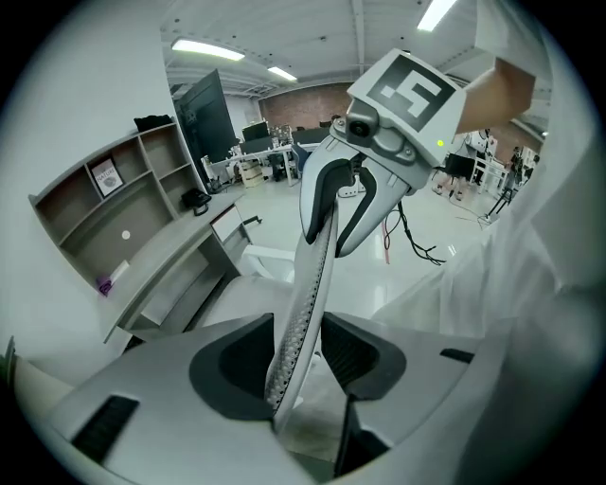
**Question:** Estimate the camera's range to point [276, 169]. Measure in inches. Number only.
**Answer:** 126.2

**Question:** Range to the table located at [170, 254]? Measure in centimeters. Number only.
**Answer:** 48.0

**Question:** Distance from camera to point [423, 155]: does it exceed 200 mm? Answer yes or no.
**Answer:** No

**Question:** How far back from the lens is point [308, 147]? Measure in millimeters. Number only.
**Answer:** 2135

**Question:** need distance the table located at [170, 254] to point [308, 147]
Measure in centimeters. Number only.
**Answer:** 241.6

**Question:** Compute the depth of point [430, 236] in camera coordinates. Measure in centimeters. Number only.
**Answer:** 126.8

